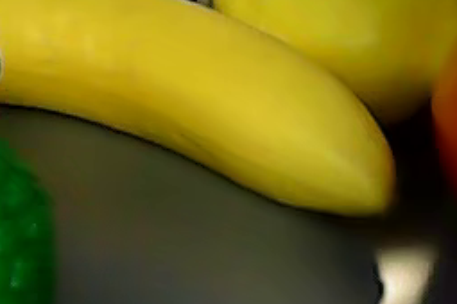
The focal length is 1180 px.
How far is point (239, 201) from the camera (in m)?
0.27
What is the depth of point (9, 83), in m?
0.30
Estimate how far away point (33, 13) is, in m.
0.29
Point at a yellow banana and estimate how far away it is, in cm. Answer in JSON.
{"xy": [135, 59], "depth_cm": 28.0}
